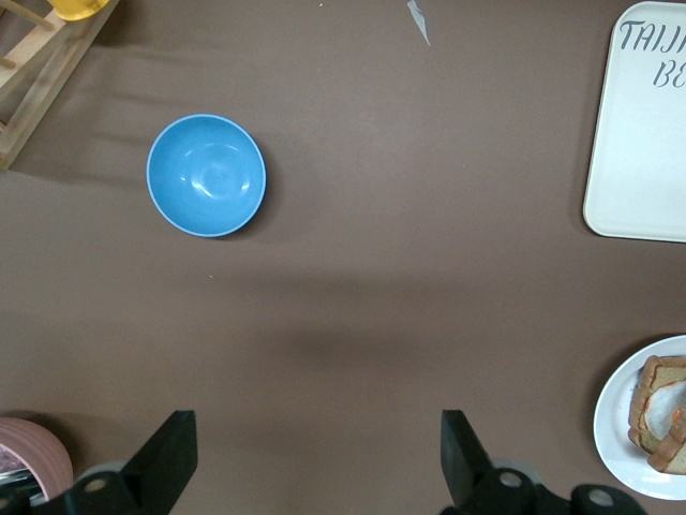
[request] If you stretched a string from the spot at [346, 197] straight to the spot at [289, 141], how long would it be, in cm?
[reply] 9.7 cm
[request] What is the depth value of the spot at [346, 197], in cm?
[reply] 51.0 cm
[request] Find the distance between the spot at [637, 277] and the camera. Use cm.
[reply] 51.8 cm
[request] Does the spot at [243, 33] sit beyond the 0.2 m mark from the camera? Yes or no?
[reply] Yes
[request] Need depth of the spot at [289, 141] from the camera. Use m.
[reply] 0.502 m
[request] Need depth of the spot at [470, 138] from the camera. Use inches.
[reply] 19.6 in
